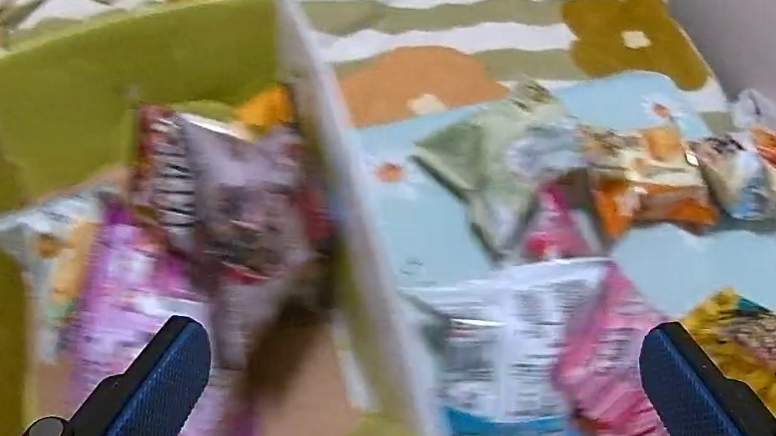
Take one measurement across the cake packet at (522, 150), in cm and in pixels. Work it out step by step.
True span ≈ 9.9 cm
Edge pixels: (463, 198), (568, 115)
Span in the image = √((568 − 463)² + (198 − 115)²) = 134 px
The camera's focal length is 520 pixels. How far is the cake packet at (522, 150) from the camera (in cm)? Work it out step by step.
Depth = focal length × true span / span in the image = 520 × 9.9 / 134 = 38.4 cm
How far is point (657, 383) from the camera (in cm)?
9.8
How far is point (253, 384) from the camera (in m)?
0.296
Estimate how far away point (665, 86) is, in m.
0.526
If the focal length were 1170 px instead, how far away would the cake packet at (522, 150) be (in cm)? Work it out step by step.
Depth = focal length × true span / span in the image = 1170 × 9.9 / 134 = 86.4 cm
